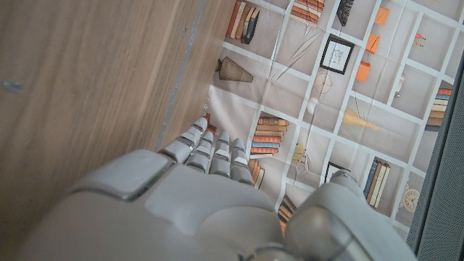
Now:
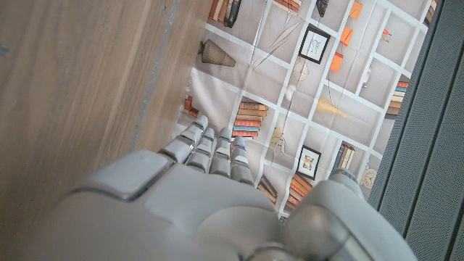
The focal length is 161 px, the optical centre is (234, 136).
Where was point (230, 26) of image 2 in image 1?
[248, 42]
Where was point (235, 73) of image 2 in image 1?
[253, 88]
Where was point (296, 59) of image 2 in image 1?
[318, 70]
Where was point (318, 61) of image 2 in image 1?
[342, 71]
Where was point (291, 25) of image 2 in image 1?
[311, 36]
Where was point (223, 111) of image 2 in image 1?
[241, 127]
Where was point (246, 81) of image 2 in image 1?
[265, 96]
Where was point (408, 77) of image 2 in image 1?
[451, 83]
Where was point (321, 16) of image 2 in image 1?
[343, 25]
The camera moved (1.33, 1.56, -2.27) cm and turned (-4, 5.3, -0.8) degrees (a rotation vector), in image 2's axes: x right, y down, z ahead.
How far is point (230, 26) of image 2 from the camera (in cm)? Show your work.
In image 1: (248, 42)
Lens distortion: small, but non-square pixels can throw off triangulation
Depth ≈ 56.6 cm
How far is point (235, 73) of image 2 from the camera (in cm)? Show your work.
In image 1: (253, 88)
Lens distortion: small, but non-square pixels can throw off triangulation
Depth ≈ 58.2 cm
